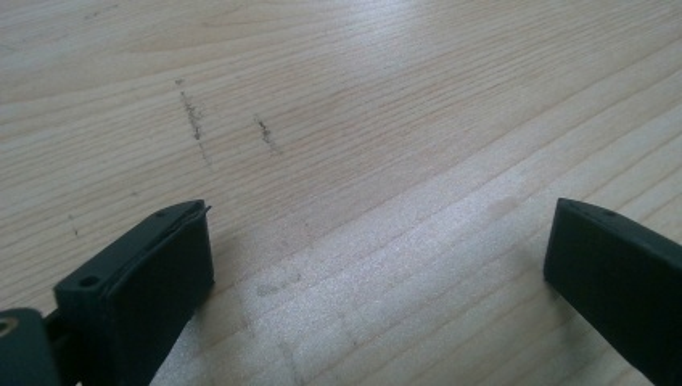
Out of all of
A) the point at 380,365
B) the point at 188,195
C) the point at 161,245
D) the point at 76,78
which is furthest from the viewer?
the point at 76,78

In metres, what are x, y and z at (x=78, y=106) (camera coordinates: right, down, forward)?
(-0.095, -0.031, 0.124)

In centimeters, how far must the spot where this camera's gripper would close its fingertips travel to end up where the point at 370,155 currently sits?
2.0

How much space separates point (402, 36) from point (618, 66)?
0.269ft

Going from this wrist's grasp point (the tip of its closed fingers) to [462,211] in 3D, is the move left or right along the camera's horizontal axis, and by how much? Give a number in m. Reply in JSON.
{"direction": "right", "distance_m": 0.027}

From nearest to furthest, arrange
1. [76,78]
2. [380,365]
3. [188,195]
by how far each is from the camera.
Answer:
[380,365] < [188,195] < [76,78]

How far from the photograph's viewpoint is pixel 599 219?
73 mm

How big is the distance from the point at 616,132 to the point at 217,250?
0.135m

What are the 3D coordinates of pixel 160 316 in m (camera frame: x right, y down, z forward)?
(-0.034, 0.023, 0.064)

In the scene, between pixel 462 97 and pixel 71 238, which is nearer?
pixel 71 238

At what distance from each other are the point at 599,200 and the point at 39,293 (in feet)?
0.541

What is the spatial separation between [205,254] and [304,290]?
2.9cm

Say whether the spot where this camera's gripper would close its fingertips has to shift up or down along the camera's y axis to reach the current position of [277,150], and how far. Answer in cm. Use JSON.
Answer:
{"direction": "up", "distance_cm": 2.2}

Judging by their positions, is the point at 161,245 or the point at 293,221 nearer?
the point at 161,245

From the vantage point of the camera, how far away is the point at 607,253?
0.070 metres

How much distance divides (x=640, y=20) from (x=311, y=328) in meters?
0.176

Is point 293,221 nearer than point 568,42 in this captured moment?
Yes

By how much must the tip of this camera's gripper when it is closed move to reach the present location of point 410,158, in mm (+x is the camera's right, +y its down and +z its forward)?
(13, -19, 0)

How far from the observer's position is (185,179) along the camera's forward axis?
0.111 metres

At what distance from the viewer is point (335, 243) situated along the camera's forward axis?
0.331 ft

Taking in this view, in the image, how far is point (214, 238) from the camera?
10.2cm

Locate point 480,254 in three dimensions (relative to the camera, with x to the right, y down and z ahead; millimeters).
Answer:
(39, 18, 99)

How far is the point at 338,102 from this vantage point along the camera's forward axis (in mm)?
124

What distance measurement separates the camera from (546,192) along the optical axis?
108 millimetres

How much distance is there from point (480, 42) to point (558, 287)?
0.096 metres

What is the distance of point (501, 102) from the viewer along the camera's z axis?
0.124 meters

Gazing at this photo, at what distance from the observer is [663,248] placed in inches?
2.46
